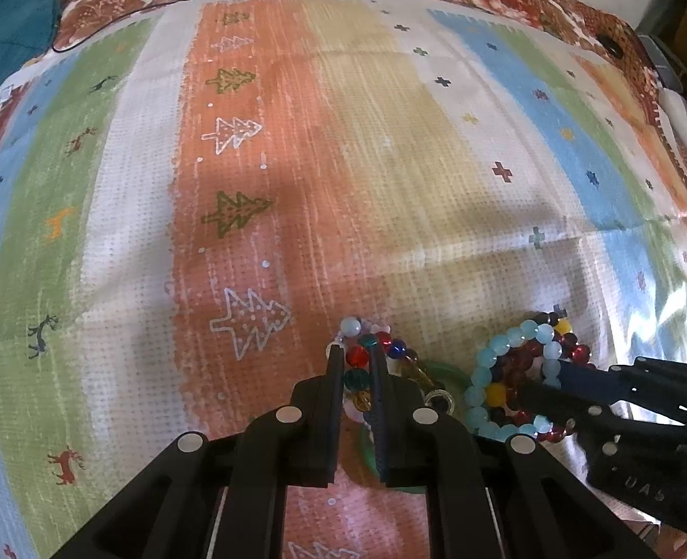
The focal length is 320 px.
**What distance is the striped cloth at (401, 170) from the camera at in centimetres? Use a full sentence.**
The distance between the lens and the striped cloth at (401, 170) is 20.2 cm.

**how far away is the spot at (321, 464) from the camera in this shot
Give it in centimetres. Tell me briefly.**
The depth at the spot at (321, 464) is 6.6 cm.

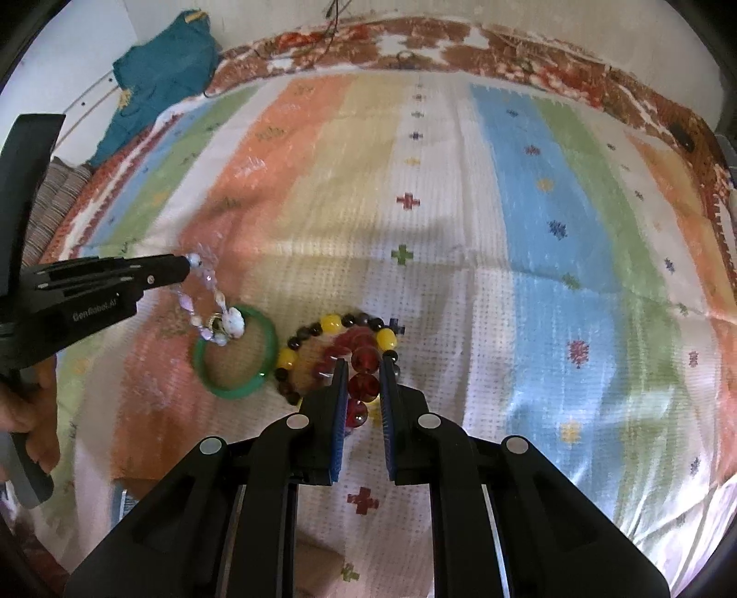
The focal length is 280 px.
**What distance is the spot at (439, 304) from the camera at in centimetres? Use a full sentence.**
The distance between the lens and the spot at (439, 304) is 19.1 cm.

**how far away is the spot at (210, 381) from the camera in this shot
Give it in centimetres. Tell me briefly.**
The depth at the spot at (210, 381) is 18.8 cm.

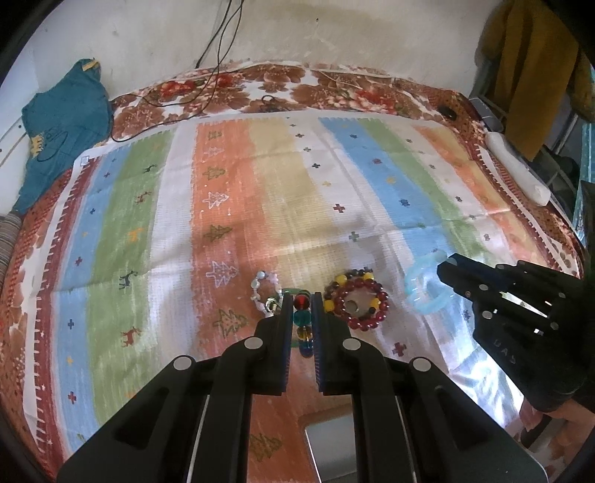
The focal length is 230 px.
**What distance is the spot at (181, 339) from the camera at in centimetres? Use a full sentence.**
The distance between the lens and the spot at (181, 339) is 22.6 cm.

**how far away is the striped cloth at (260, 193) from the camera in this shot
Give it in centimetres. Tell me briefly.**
The depth at the striped cloth at (260, 193) is 36.8 cm.

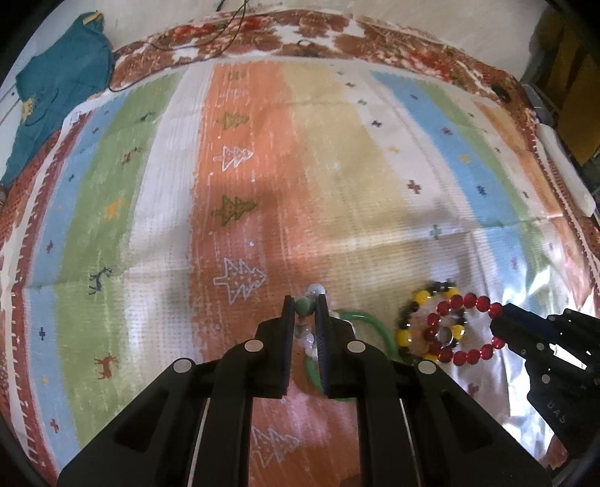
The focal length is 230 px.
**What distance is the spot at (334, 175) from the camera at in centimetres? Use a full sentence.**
The distance between the lens and the spot at (334, 175) is 22.9 cm.

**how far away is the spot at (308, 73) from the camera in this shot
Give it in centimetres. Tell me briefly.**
The depth at the spot at (308, 73) is 32.6 cm.

